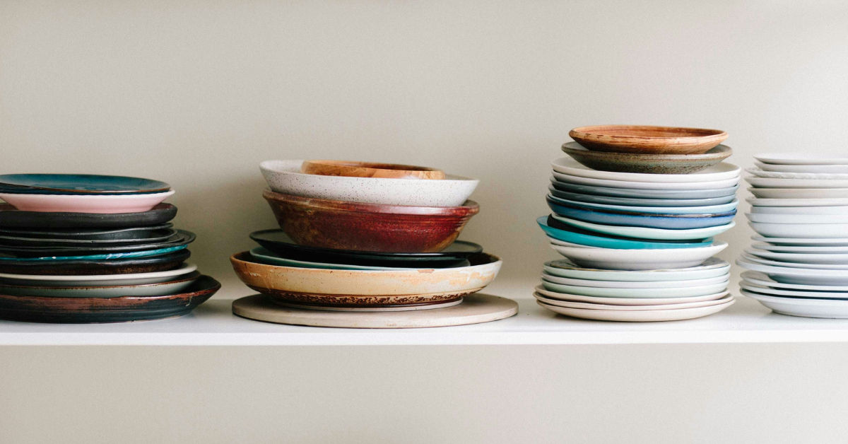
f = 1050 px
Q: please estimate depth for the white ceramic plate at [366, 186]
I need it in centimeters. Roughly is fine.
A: Roughly 108 cm.
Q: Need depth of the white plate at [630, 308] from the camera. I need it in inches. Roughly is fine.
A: Roughly 43 in.
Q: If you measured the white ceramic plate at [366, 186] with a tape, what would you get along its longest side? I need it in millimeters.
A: Roughly 215 mm.
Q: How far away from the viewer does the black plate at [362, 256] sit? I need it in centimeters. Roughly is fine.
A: Roughly 107 cm.
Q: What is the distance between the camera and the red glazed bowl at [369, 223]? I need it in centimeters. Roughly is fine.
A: Roughly 108 cm.
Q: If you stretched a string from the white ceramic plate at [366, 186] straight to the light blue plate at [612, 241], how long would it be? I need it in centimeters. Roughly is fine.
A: Roughly 27 cm.
